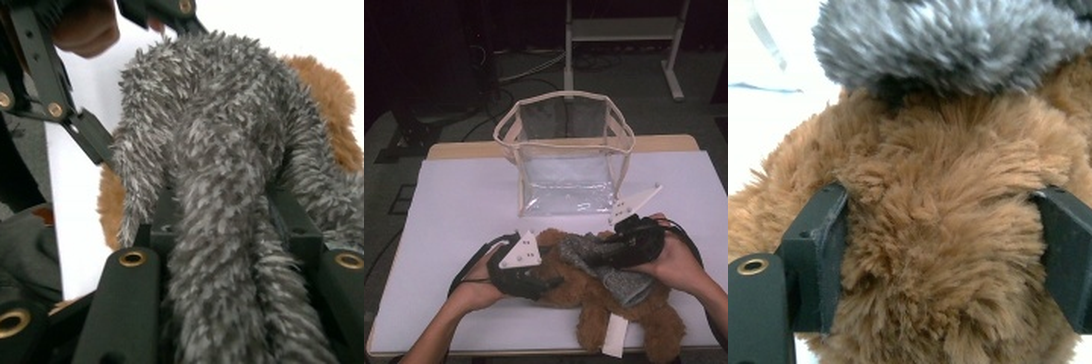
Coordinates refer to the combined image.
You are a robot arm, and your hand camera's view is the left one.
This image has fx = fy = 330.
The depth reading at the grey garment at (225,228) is 7 cm.
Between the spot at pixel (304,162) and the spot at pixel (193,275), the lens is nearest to the spot at pixel (193,275).
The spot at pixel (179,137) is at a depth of 10 cm.
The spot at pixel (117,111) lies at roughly 31 cm from the camera.
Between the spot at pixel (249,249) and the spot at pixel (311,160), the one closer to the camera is the spot at pixel (249,249).
